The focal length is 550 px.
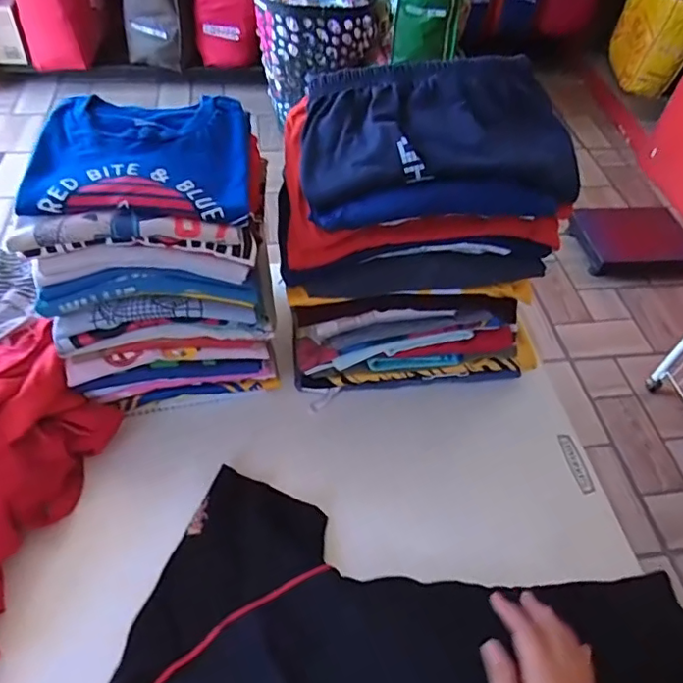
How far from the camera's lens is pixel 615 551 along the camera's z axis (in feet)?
1.978

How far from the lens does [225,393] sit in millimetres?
656

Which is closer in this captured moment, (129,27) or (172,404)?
(172,404)

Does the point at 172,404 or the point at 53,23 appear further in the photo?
the point at 53,23

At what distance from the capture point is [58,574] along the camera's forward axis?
0.536 meters

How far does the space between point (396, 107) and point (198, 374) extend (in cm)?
34.7

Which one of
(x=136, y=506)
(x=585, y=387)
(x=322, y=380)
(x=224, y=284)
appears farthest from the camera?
(x=585, y=387)

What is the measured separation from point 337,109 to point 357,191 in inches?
3.81

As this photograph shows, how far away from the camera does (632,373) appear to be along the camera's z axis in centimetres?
167.4

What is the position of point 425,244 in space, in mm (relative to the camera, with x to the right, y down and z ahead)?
(81, -93, 532)

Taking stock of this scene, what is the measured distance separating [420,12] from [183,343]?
6.568ft

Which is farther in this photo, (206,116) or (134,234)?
(206,116)

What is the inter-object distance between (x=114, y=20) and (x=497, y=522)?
2.681m

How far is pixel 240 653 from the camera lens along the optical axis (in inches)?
19.11

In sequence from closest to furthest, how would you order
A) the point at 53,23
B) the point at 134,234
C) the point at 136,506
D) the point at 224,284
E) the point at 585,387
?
the point at 134,234 → the point at 224,284 → the point at 136,506 → the point at 585,387 → the point at 53,23

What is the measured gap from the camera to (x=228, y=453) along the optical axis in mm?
651

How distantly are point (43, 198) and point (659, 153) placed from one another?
2584mm

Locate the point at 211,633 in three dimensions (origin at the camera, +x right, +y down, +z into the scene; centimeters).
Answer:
(-11.8, 26.4, 49.8)

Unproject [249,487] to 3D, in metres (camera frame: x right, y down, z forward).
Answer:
(-0.099, 0.157, 0.592)

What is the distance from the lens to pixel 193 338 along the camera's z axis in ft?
1.854

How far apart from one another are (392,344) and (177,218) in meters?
0.276

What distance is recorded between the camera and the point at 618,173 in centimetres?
233.1

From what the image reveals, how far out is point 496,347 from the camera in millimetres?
646
